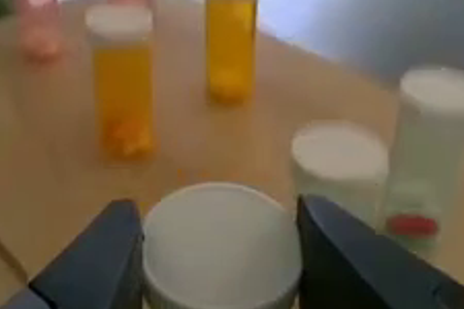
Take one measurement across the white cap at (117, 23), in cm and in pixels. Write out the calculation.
Physical span ≈ 2.5 cm
Opposite edges: (87, 23), (151, 23)
Apparent span = 151 - 87 = 64 px
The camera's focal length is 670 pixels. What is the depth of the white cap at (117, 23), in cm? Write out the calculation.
Distance = focal length × physical span / apparent span = 670 × 2.5 / 64 = 26.2 cm
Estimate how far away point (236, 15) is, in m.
0.29
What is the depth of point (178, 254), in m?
0.10
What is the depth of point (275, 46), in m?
0.37
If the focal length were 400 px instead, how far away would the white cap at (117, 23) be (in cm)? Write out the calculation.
Distance = focal length × physical span / apparent span = 400 × 2.5 / 64 = 15.6 cm
